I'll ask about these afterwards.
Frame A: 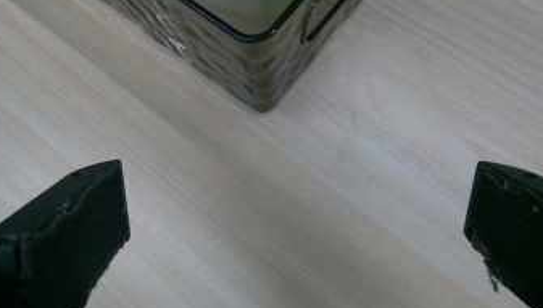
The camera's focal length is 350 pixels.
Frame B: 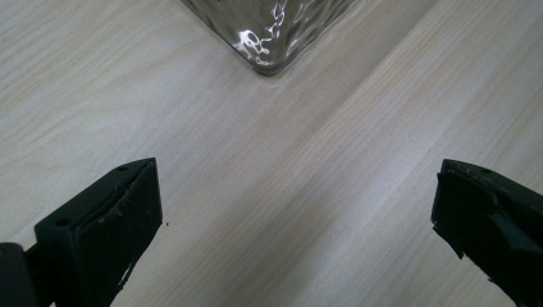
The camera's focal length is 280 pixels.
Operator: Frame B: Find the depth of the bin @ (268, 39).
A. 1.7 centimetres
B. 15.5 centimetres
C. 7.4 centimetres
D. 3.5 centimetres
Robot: B
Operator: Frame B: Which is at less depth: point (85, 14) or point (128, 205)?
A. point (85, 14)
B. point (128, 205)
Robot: B
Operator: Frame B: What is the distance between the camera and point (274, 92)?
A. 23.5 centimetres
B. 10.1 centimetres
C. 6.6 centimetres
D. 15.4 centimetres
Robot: D
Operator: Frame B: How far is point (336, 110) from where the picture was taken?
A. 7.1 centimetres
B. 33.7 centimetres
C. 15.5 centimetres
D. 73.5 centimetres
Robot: C
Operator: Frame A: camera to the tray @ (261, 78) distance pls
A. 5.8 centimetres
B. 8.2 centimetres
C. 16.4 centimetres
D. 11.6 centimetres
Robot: C
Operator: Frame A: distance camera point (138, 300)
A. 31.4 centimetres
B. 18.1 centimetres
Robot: B
